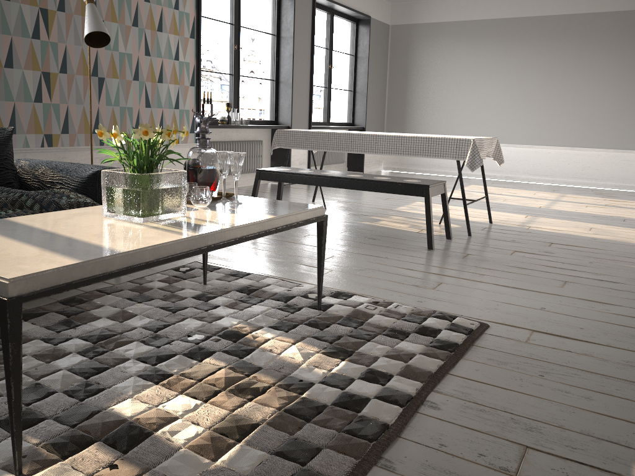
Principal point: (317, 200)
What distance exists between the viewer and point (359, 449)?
4.80 ft

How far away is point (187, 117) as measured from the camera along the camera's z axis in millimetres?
5765

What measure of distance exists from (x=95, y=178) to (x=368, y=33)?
23.1ft

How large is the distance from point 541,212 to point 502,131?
3.60m

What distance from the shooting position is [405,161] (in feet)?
32.9

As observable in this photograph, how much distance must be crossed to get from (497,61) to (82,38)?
6.68 meters

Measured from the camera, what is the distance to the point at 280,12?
729cm

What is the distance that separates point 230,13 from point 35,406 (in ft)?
18.7

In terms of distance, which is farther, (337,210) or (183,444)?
(337,210)

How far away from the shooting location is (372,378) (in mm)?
1871

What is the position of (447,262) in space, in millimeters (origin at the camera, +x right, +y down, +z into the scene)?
(842, 402, 3558)

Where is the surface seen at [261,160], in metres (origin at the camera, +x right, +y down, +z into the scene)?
(-0.74, -0.54, 7.28)

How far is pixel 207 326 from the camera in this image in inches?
89.8

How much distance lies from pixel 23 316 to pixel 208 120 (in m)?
1.16

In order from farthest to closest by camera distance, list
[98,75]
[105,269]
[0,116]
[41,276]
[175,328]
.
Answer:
[98,75], [0,116], [175,328], [105,269], [41,276]

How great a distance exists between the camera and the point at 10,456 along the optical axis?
1.39m

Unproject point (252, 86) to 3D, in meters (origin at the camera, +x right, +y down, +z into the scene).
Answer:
(-6.65, -11.71, 56.29)

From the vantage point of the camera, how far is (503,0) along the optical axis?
349 inches

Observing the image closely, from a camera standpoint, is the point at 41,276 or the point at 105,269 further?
the point at 105,269

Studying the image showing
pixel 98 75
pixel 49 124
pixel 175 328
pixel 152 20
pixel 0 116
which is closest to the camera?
pixel 175 328

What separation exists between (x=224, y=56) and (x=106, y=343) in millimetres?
52655

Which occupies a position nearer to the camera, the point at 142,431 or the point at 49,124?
the point at 142,431

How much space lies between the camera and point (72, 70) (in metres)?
4.57
